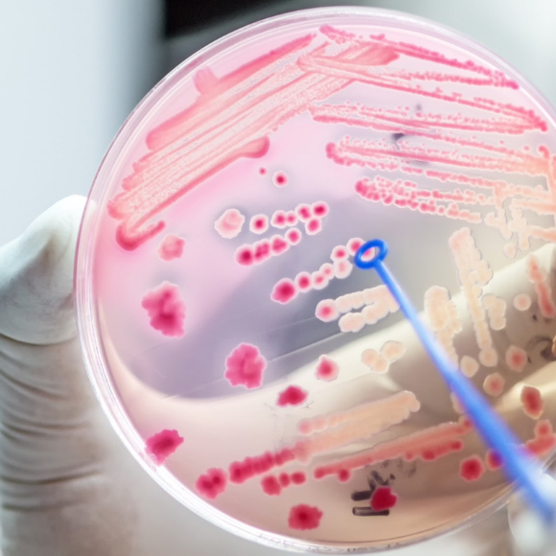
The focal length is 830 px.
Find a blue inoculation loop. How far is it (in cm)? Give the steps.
Position in the image: (466, 393)
Edge pixels: (362, 245), (552, 523)
Size in the image = sqrt((552 - 362)^2 + (523 - 245)^2) = 337 px
Actual size: about 5.4 cm
Depth = focal length * actual size / size in the image = 830 * 5.4 / 337 = 13.3 cm
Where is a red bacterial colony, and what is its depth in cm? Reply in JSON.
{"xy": [166, 310], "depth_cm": 14.3}
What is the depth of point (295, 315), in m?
0.145
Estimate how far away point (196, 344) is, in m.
0.144
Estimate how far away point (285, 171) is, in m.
0.142
